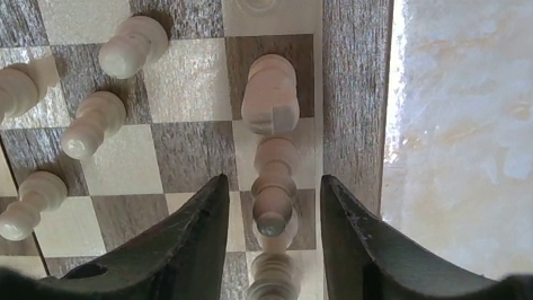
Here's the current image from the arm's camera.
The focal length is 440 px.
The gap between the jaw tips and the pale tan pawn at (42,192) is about 9 centimeters.
